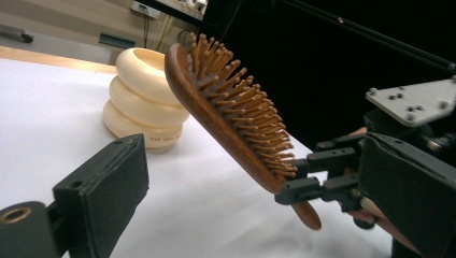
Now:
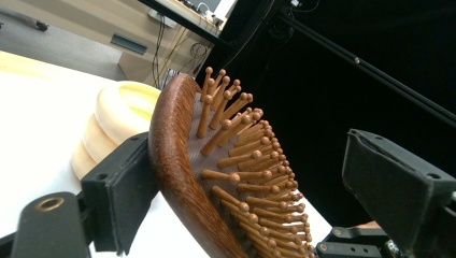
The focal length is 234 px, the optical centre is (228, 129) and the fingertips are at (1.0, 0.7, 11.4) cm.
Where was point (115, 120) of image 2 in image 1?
[137, 75]
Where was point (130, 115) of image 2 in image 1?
[148, 69]
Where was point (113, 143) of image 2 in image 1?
[139, 96]
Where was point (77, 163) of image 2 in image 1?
[109, 120]
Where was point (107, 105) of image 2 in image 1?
[126, 65]
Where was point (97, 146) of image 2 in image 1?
[125, 101]
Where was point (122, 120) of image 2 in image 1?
[143, 74]
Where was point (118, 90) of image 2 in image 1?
[133, 53]
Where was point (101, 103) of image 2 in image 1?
[121, 65]
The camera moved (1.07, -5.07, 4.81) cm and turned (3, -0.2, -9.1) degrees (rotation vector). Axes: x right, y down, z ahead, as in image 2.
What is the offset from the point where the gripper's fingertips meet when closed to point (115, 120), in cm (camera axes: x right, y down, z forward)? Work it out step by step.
Match in image 1: (137, 75)
Lens distortion: small
Without the rotation = (137, 75) rotated by (-3, 0.2, 9.1) degrees = (148, 74)
Shift in y = 74 - 120 = -46 px
Pixels from centre = 74 - 129 = -55 px
Depth = (focal length * move down - pixels from centre * move ahead) / shift = (234 * (-5.07) - (-55) * 4.81) / (-46) = (-1186.38 - (-264.55)) / (-46) = -921.83 / (-46) = 20.0 cm
Right of the camera = (x - centre x) * depth / focal length = (115 - 228) * 20.0 / 234 = -9.7 cm
Down from the camera = (y - centre y) * depth / focal length = (120 - 129) * 20.0 / 234 = -0.8 cm
Offset = (right, down, depth) - fingertips = (-9.7, -0.8, 20.0) - (1.0, 0.7, 11.4) = (-10.7, -1.5, 8.6) cm
Is that point where the fingertips would close? no
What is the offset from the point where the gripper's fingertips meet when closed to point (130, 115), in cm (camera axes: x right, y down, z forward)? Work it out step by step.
Match in image 1: (148, 69)
Lens distortion: small
Without the rotation = (148, 69) rotated by (-3, 0.2, 9.1) degrees = (159, 70)
Shift in y = 70 - 115 = -45 px
Pixels from centre = 70 - 129 = -59 px
Depth = (focal length * move down - pixels from centre * move ahead) / shift = (234 * (-5.07) - (-59) * 4.81) / (-45) = (-1186.38 - (-283.79)) / (-45) = -902.59 / (-45) = 20.1 cm
Right of the camera = (x - centre x) * depth / focal length = (130 - 228) * 20.1 / 234 = -8.4 cm
Down from the camera = (y - centre y) * depth / focal length = (115 - 129) * 20.1 / 234 = -1.2 cm
Offset = (right, down, depth) - fingertips = (-8.4, -1.2, 20.1) - (1.0, 0.7, 11.4) = (-9.4, -1.9, 8.7) cm
Is that point where the fingertips would close? no
